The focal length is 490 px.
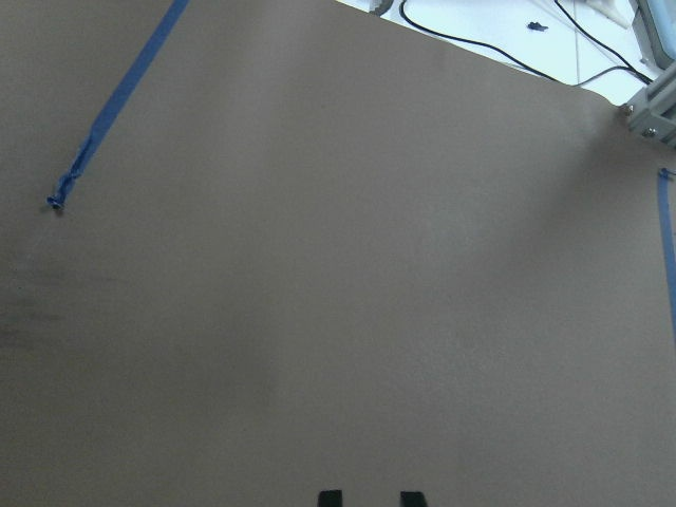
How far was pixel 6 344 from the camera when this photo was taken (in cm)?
22.9

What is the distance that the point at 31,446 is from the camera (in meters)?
0.214

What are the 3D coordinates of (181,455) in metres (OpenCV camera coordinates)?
(-0.073, 0.092, 0.227)

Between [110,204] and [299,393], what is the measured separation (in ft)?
0.483

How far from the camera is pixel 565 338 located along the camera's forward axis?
0.308 meters

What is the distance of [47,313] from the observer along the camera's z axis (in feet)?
0.787

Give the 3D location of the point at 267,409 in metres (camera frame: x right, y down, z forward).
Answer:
(-0.035, 0.076, 0.245)

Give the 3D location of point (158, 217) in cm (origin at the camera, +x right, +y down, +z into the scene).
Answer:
(-10.1, -2.2, 27.7)

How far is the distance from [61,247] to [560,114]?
379 millimetres

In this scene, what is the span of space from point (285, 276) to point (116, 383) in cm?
10.1

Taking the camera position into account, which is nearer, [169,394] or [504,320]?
[169,394]

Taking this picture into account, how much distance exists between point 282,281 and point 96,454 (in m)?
0.122

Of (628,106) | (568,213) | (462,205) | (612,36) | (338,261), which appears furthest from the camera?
(612,36)

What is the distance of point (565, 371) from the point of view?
29.7 cm

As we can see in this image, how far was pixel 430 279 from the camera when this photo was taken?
0.303 metres

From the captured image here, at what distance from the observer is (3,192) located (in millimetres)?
261

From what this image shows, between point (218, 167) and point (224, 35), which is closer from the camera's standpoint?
point (218, 167)

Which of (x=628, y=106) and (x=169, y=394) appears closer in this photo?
(x=169, y=394)

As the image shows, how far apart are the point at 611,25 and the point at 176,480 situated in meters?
0.785

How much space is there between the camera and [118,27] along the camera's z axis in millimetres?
331

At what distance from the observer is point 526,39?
2.060 feet

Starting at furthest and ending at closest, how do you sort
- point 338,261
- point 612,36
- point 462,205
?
point 612,36 > point 462,205 > point 338,261

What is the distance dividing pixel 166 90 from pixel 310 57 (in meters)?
0.109
